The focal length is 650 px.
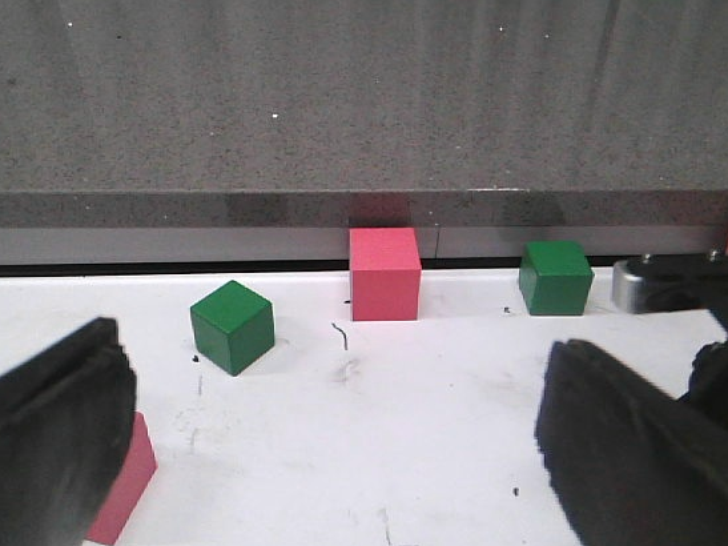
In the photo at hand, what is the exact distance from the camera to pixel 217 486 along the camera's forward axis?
460mm

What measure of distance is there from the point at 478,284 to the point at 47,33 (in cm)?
68.6

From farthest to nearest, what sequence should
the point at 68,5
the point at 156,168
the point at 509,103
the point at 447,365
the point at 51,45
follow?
1. the point at 68,5
2. the point at 51,45
3. the point at 509,103
4. the point at 156,168
5. the point at 447,365

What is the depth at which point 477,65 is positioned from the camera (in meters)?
0.81

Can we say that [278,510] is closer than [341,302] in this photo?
Yes

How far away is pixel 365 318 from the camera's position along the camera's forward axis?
0.59 m

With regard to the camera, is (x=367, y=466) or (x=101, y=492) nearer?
(x=101, y=492)

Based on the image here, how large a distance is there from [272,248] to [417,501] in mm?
278

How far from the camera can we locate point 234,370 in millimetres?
535

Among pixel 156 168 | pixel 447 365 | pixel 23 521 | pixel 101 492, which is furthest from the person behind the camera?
pixel 156 168

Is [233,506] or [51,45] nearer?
[233,506]

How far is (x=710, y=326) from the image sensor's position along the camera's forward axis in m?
0.59

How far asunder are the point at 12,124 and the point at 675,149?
67.5cm

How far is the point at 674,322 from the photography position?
597 millimetres

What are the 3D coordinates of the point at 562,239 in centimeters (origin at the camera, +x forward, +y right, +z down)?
(63.3, 19.1, -3.3)

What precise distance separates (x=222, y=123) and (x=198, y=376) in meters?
0.28

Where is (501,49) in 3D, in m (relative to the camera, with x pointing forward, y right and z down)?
(0.861, 0.184, -0.298)

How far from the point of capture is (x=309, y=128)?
2.209ft

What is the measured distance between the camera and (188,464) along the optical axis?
47.4 centimetres

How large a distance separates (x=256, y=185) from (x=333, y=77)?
0.26 m

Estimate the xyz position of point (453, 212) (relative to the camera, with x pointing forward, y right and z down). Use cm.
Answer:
(60.2, 8.2, -5.6)

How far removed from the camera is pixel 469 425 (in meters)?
0.51

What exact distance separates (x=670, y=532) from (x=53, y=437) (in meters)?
0.08
